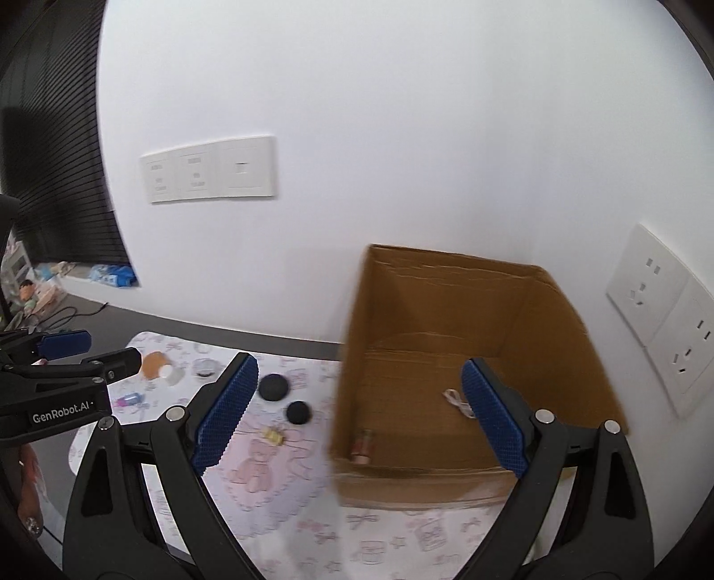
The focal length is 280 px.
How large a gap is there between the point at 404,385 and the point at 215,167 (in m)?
0.45

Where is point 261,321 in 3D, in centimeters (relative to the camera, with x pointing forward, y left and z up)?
(50.8, 19.0, -7.7)

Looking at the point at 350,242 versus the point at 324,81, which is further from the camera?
the point at 350,242

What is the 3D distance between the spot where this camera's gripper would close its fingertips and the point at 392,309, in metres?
0.32

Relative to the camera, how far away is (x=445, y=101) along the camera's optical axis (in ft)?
0.87

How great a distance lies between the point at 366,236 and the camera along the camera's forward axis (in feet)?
1.26

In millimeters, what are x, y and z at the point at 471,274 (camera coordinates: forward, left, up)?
(385, -167, 11)

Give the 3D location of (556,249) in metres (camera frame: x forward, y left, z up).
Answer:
(0.362, -0.321, 0.053)

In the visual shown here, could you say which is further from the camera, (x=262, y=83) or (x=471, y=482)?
(x=262, y=83)

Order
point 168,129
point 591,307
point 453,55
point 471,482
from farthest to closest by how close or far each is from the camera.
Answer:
point 591,307 → point 168,129 → point 453,55 → point 471,482

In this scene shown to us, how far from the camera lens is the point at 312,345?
1.682 ft

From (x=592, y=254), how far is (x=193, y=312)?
0.80m

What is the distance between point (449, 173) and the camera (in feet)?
1.05

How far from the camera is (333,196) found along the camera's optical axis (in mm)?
352

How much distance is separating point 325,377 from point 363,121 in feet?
1.31

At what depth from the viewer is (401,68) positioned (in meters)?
0.25

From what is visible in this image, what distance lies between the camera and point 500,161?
0.30 m

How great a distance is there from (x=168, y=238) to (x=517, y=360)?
645 millimetres

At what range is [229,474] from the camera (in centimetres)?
29.1

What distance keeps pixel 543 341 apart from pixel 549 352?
0.075ft

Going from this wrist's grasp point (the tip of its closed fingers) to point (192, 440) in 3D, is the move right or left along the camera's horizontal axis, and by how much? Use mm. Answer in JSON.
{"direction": "left", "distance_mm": 48}

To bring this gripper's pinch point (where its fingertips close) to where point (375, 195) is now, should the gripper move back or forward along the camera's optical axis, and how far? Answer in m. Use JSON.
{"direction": "forward", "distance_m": 0.219}

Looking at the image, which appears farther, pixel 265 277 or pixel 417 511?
pixel 265 277

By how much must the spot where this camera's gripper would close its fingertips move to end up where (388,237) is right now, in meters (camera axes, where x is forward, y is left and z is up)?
(0.253, -0.040, 0.100)

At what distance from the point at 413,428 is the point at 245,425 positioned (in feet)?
0.84

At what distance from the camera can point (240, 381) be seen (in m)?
0.09

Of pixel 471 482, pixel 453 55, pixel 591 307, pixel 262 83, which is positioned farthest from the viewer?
pixel 591 307
